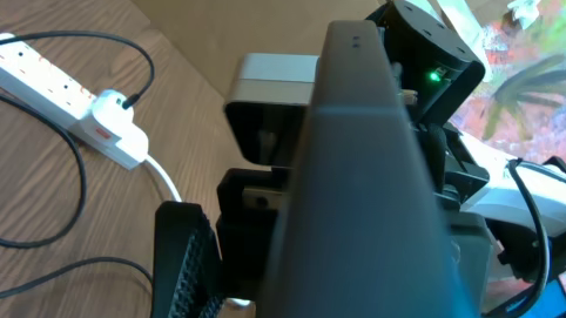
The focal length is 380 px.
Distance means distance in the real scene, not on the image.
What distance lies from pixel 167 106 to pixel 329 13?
0.40 meters

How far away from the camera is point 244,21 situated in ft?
2.71

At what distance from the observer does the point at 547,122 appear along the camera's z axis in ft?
3.41

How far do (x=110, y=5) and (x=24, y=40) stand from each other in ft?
0.86

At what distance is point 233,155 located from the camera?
815mm

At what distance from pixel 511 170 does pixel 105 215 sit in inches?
17.03

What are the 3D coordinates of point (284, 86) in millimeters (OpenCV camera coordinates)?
(1, -25, 131)

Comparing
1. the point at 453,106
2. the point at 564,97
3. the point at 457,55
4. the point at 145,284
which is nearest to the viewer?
the point at 457,55

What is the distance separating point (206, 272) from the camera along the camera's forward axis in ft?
0.58

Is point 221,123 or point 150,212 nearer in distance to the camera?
point 150,212

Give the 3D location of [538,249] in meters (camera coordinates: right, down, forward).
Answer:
(0.270, 0.096, 0.379)

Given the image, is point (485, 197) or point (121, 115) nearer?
point (485, 197)

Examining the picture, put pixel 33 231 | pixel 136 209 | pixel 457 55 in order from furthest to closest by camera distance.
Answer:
pixel 136 209, pixel 33 231, pixel 457 55

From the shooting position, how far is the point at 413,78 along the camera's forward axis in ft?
0.66

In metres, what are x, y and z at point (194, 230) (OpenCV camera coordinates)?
(-0.037, 0.030, 0.165)

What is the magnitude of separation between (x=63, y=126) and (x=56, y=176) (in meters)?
0.07

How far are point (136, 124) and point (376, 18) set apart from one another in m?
0.48

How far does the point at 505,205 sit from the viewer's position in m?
0.33

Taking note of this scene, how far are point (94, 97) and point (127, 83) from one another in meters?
0.12

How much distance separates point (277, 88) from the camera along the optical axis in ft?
0.43

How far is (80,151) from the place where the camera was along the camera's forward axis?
0.48 metres

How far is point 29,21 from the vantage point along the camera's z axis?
0.53 meters

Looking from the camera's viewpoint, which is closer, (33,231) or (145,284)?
(33,231)
